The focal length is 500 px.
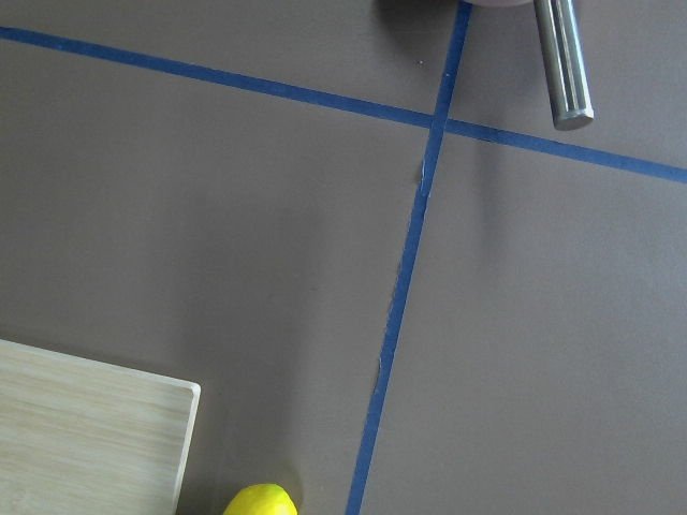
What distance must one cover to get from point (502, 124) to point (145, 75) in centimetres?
27.1

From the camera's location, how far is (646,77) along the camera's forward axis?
0.368 m

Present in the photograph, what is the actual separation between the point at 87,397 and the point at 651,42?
49.4 cm

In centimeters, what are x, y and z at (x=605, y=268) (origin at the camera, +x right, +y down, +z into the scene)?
(19.3, 1.0, 36.7)

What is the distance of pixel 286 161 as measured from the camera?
1.218ft

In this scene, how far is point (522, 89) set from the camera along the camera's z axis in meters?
0.369

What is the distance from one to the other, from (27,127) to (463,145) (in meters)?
0.329

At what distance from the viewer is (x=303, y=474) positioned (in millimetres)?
368

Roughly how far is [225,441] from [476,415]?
7.34 inches

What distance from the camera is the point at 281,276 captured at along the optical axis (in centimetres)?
37.0

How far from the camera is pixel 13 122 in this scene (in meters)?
0.375

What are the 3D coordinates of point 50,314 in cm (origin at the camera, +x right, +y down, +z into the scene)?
(-22.1, 4.4, 37.3)

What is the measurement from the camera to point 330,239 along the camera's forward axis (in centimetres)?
37.0

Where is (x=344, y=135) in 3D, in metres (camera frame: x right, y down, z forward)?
(-0.001, -0.090, 0.371)

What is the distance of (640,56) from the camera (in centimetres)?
36.8

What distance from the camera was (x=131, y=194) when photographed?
1.224 feet

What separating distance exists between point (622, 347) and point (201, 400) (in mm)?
314

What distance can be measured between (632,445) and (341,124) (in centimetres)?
32.1
